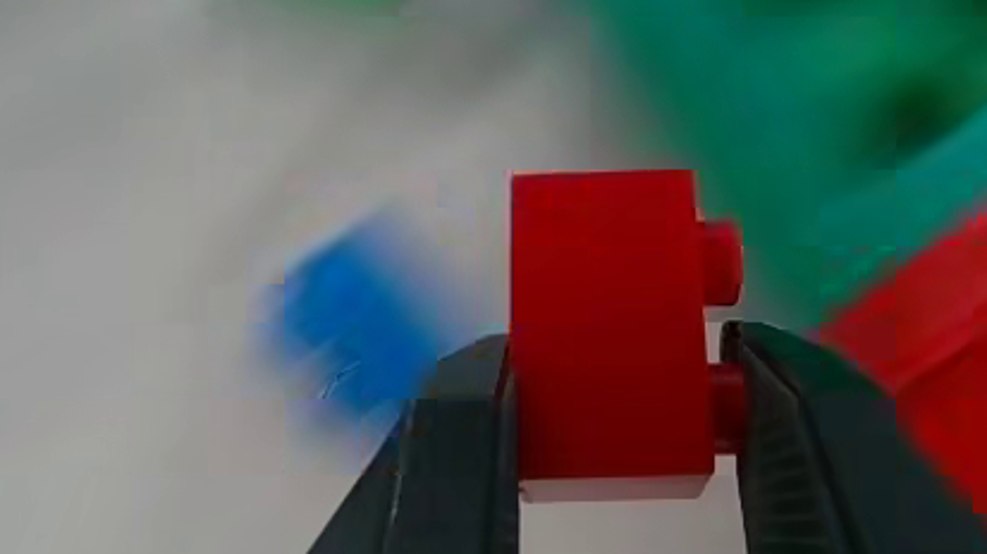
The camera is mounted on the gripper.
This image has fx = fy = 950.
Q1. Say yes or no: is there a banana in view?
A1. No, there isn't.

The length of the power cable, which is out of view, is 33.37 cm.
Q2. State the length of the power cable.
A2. The power cable is 33.37 cm long.

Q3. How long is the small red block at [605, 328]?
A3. Measured end to end, the small red block at [605, 328] is approximately 34 mm.

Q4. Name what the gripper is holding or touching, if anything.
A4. The gripper is holding a red toy brick with two studs visible on its side.

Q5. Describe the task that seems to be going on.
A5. The gripper seems to be picking up or moving a toy building brick.

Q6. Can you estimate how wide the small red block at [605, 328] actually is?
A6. The width of the small red block at [605, 328] is 19 mm.

